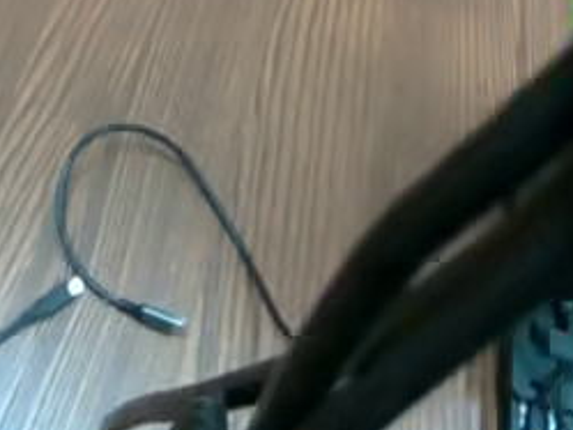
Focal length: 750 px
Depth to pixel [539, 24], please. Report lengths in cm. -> Around 67.7 cm.
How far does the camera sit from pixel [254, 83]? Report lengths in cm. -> Around 57.1 cm.
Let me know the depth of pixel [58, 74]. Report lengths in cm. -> Around 53.2 cm.
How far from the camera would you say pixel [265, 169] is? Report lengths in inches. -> Around 21.2 in.
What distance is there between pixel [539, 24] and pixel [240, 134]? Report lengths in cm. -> Around 31.5 cm.
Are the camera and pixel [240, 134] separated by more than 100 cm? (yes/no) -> No.
